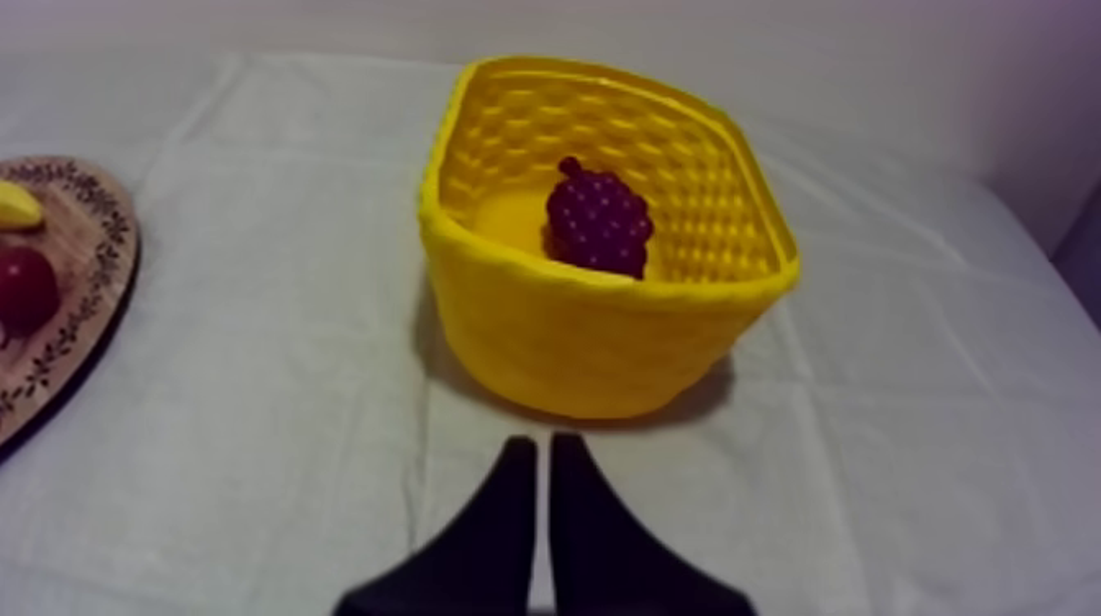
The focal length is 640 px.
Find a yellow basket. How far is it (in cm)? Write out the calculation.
Location: (587, 343)
Edges: (423, 193), (775, 298)
Span in the image = √((775 - 423)² + (298 - 193)²) = 367 px
Real span ≈ 15.6 cm
Depth = focal length · real span / span in the image = 640 · 15.6 / 367 = 27.2 cm
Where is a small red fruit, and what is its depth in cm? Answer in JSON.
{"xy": [28, 279], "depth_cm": 26.1}
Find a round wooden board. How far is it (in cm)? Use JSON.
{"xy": [86, 240], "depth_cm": 32.3}
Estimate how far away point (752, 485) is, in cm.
31.5
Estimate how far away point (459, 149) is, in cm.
35.2
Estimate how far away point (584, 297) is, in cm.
24.8
